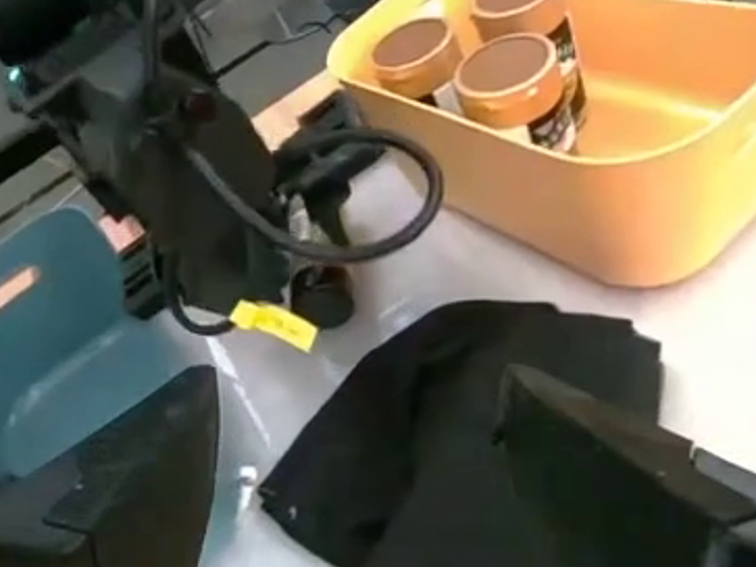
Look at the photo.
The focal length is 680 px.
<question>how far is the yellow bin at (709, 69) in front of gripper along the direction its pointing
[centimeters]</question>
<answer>34.5 centimeters</answer>
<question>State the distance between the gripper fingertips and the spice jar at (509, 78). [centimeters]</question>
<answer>31.6 centimeters</answer>
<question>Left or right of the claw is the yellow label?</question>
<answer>left</answer>
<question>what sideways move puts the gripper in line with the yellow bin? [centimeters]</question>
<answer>right: 24.3 centimeters</answer>
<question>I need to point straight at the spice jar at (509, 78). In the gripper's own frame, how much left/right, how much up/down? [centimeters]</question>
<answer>right: 10.4 centimeters, up: 2.7 centimeters</answer>
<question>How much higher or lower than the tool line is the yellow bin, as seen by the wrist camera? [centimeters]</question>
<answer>up: 2.9 centimeters</answer>
